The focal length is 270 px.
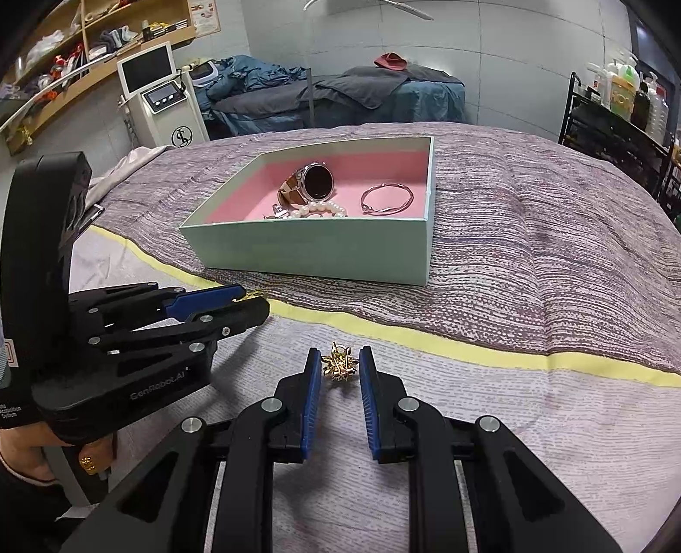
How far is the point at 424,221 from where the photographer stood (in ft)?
0.41

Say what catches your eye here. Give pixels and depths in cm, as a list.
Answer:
- gold brooch (339,361): 12.3 cm

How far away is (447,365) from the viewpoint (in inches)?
4.79

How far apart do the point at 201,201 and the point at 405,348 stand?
336 millimetres

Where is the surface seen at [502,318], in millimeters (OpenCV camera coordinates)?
(93, 23, 130)

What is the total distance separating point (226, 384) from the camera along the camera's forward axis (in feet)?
0.45

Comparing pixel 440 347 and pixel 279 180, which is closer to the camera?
pixel 440 347

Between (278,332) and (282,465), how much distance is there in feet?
0.27

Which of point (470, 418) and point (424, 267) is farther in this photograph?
point (424, 267)

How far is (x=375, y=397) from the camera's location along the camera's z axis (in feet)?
0.27

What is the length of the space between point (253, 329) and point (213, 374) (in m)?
0.04

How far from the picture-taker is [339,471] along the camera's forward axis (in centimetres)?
9.3

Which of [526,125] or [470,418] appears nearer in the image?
[470,418]

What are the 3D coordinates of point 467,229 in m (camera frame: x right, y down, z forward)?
(0.099, -0.037, 0.189)

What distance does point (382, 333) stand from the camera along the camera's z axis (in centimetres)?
14.4

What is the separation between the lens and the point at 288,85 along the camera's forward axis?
1.29 metres

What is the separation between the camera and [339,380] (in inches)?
5.05

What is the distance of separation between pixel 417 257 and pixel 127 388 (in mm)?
150
